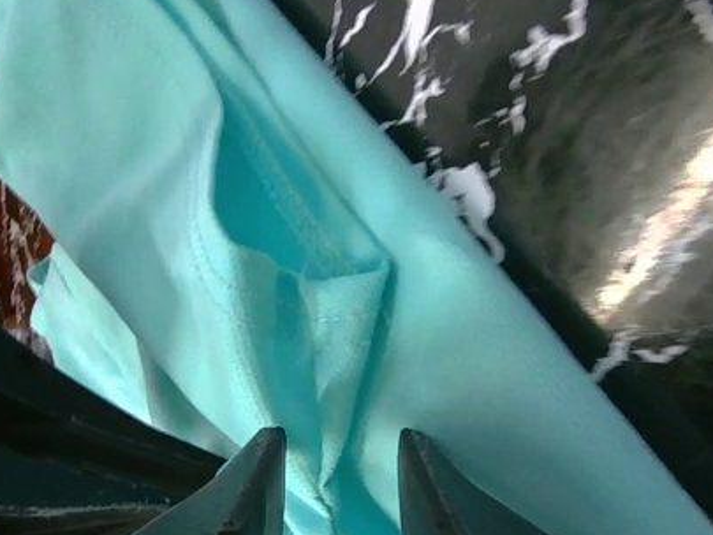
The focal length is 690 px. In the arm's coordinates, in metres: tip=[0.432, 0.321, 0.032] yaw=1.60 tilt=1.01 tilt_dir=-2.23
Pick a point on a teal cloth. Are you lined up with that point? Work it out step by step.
Teal cloth: pixel (257, 271)
Going straight down, the gripper lands at: (368, 430)
Error right in the image ≈ -0.015 m
Error up in the image ≈ 0.036 m
Image right, in the arm's axes = (cos(yaw), sin(yaw)) = (cos(1.60), sin(1.60)) = (-0.029, 1.000)
Image up, in the arm's axes = (-sin(yaw), cos(yaw)) = (-1.000, -0.029)
Move = error right · image right + error up · image up = -0.015 · (-0.029, 1.000) + 0.036 · (-1.000, -0.029) = (-0.036, -0.016) m
New position = tip + move = (0.432, 0.321) + (-0.036, -0.016) = (0.396, 0.305) m
Distance to move = √((-0.036)² + (-0.016)²) = 0.039 m
Lined up (within 0.02 m)? 0.039 ≥ 0.02, so no
